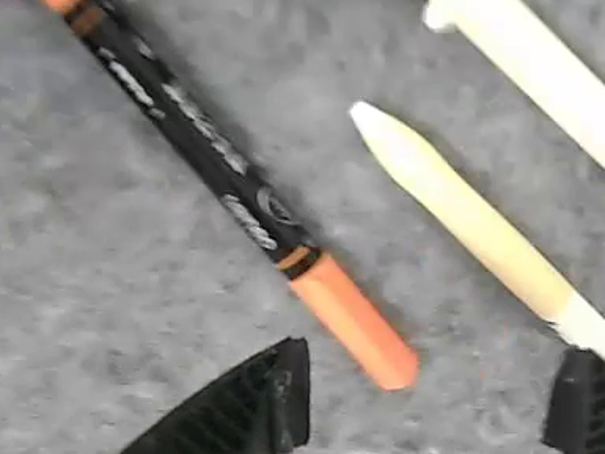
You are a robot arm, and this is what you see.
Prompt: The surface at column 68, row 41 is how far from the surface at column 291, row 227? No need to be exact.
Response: ~7 centimetres.

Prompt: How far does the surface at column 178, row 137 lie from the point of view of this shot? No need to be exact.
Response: ~16 centimetres.

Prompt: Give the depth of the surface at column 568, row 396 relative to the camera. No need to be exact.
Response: ~11 centimetres.

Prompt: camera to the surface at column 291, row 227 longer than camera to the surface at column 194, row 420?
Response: Yes.

